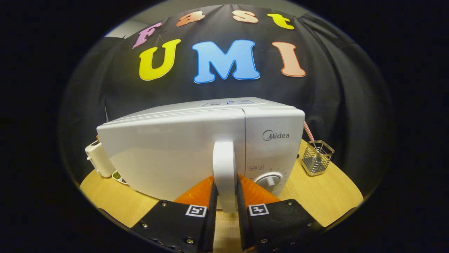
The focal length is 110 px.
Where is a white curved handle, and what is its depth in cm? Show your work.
Position in the image: (223, 156)
Edge pixels: (213, 177), (236, 177)
Span in pixels = 236 - 213 = 23 px
Physical span ≈ 2.2 cm
Depth = focal length * physical span / span in pixels = 110 * 2.2 / 23 = 10.5 cm
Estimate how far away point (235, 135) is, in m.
0.118
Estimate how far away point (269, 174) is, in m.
0.138
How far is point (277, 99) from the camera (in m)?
0.532
